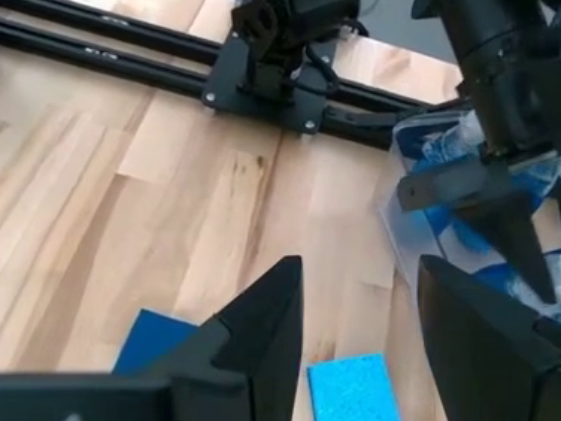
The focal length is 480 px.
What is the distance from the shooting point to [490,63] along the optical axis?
26.9cm

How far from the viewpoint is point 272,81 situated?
19.24 inches

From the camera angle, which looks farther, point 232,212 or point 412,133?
point 232,212

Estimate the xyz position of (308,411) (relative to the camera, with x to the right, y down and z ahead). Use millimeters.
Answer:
(22, 156, 379)

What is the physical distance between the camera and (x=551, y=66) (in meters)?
0.242

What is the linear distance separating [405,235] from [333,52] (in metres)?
0.263

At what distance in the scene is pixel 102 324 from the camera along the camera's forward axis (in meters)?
0.392

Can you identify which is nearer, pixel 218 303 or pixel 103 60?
pixel 218 303

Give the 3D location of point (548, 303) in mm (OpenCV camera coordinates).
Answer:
(162, 56, 280)

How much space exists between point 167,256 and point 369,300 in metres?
0.183

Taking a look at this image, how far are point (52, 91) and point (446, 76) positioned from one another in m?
0.468

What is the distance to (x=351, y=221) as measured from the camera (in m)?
0.478

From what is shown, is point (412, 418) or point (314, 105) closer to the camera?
point (412, 418)

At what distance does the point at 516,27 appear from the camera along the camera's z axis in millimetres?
263

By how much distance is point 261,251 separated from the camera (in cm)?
44.6

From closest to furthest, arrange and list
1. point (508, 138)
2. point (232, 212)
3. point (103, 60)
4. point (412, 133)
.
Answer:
point (508, 138)
point (412, 133)
point (232, 212)
point (103, 60)

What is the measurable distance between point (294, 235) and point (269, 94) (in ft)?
0.498

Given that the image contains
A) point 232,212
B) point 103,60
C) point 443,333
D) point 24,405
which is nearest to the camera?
point 24,405

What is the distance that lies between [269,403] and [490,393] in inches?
1.28

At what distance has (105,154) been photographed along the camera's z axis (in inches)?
18.67

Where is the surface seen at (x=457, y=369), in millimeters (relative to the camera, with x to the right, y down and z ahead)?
(30, 27, 81)

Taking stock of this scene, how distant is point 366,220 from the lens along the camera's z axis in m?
0.481

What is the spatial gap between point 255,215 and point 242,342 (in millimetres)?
398
